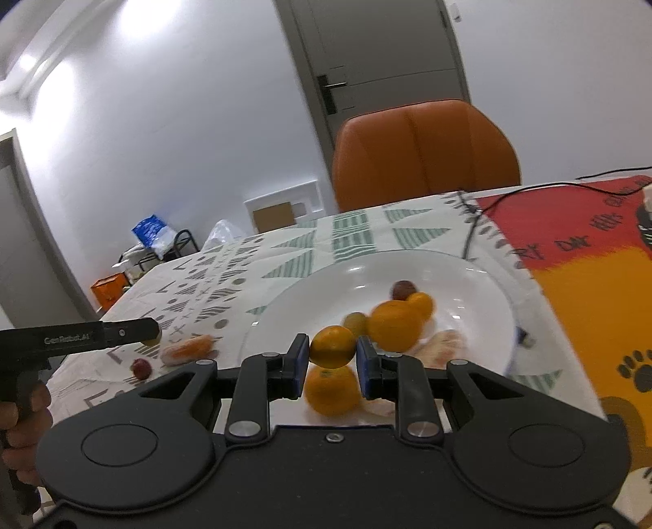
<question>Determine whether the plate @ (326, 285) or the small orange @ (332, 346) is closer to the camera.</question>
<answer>small orange</answer>
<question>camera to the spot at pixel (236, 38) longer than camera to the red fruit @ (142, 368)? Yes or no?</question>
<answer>yes</answer>
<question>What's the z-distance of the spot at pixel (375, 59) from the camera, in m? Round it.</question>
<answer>1.3</answer>
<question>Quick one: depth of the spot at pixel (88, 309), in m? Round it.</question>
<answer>2.1</answer>
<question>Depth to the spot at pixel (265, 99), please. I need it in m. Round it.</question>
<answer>1.5</answer>
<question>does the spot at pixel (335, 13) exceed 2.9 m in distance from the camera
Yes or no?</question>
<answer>no</answer>
